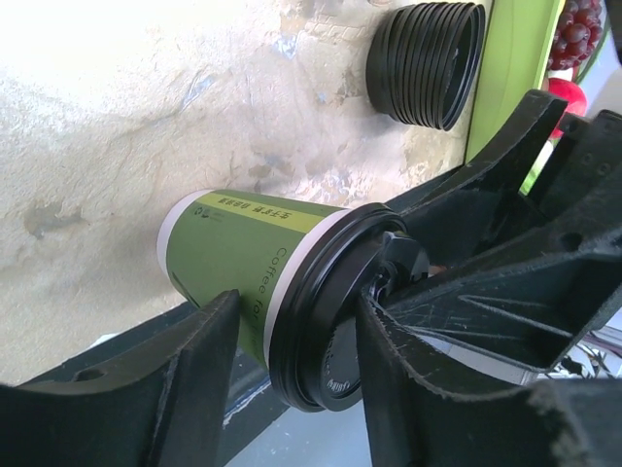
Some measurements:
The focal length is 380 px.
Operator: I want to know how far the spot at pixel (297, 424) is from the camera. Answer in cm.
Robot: about 35.9 cm
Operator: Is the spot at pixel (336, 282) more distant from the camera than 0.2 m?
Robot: no
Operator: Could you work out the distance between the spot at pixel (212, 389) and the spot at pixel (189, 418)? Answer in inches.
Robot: about 0.7 in
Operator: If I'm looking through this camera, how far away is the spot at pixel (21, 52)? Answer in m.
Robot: about 0.136 m
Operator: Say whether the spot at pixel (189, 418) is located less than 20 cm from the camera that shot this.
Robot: yes
